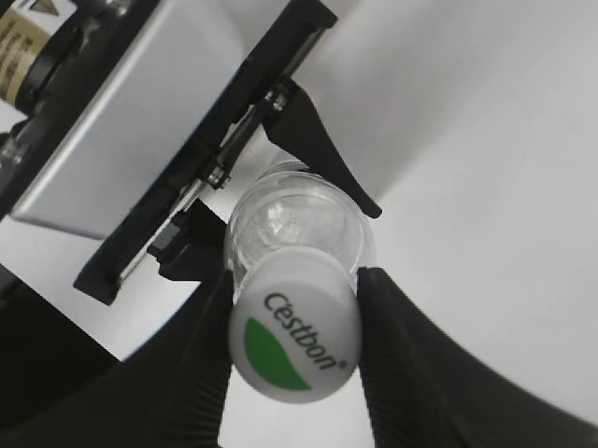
<question>The white cap near (294, 329) is how far from the surface at (438, 219)?
A: 18 cm
B: 13 cm
C: 26 cm</question>
<answer>A</answer>
<question>What is the distance between the camera and the white cap near (294, 329)?
A: 10 cm
B: 27 cm
C: 19 cm
D: 14 cm</question>
<answer>A</answer>
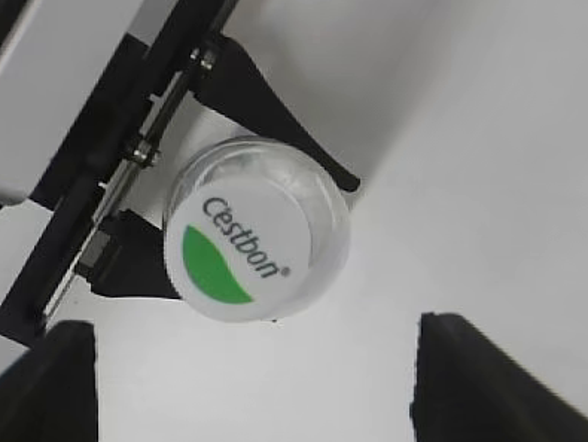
<question>The cap near (249, 250) is how far from the surface at (219, 338)?
A: 19 cm
B: 12 cm</question>
<answer>A</answer>
<question>What is the distance between the camera and the surface at (72, 45)?
A: 21 cm
B: 43 cm
C: 30 cm
D: 15 cm</question>
<answer>D</answer>
